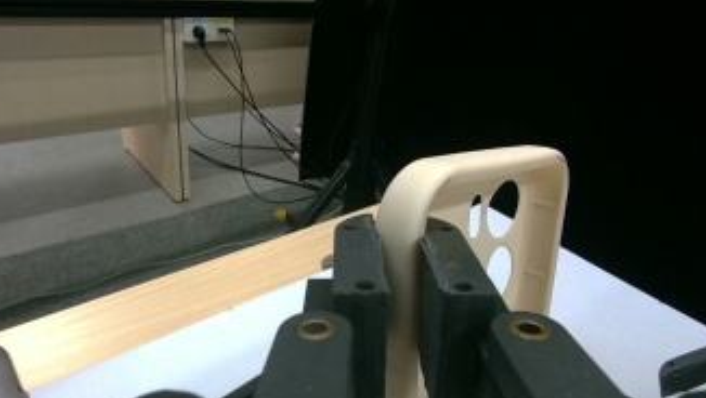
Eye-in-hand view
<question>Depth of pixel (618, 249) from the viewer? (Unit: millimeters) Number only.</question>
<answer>1049</answer>
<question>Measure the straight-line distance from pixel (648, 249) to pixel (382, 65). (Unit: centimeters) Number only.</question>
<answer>85.9</answer>
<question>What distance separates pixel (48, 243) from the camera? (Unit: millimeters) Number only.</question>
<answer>1489</answer>
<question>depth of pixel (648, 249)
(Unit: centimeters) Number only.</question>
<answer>99.7</answer>
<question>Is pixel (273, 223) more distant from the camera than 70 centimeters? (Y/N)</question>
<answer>Y</answer>
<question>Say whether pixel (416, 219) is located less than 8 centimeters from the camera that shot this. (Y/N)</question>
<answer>N</answer>
